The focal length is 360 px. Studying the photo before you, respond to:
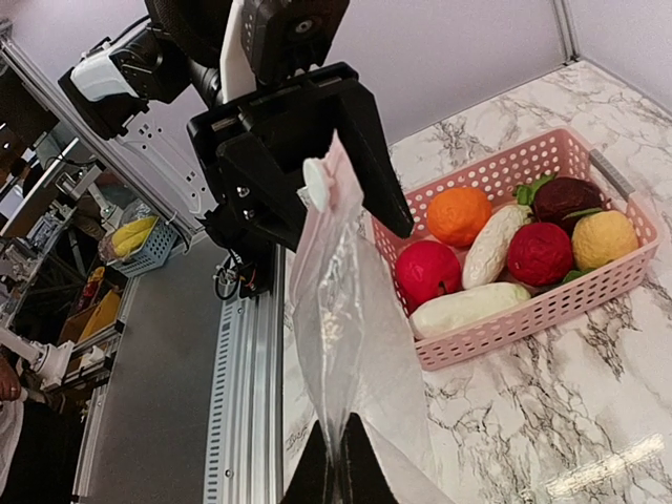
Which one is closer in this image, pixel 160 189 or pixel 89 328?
pixel 160 189

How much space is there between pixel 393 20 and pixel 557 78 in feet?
1.10

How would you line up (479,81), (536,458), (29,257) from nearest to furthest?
(536,458)
(479,81)
(29,257)

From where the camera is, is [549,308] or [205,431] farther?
[205,431]

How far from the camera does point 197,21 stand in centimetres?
17.4

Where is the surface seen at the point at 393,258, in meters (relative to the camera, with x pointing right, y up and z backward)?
(0.081, -0.012, -0.442)

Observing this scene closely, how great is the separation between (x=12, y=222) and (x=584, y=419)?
4.327 feet

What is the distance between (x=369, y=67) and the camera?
25.17 inches

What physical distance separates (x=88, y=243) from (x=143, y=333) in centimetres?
277.7

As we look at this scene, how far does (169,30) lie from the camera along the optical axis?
0.18 metres

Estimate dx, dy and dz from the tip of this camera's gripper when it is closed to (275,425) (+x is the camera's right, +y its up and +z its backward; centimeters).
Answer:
(-6.8, -17.6, -33.2)

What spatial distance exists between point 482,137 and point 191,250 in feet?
2.28

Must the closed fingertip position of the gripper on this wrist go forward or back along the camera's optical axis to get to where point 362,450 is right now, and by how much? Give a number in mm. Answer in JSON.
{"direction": "back", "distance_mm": 17}

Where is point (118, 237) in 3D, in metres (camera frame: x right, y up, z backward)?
(-0.551, 0.029, -0.847)

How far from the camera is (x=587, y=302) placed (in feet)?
0.97

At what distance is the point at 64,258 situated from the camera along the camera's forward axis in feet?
8.66

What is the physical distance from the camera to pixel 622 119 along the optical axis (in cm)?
41.2

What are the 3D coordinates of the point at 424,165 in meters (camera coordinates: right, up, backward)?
(0.167, 0.142, -0.594)

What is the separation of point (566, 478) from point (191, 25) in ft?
1.47

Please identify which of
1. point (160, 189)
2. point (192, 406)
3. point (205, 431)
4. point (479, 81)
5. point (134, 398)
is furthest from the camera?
point (160, 189)

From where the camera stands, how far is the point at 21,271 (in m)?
2.19

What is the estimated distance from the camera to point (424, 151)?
2.016 ft

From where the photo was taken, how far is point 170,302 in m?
0.76

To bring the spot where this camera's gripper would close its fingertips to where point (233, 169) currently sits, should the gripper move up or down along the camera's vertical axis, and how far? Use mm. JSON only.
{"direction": "up", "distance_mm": 89}

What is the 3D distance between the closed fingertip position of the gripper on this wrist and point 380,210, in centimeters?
12.2

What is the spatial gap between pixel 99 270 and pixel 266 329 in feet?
8.40

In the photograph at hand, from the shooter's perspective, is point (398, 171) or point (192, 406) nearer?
point (192, 406)
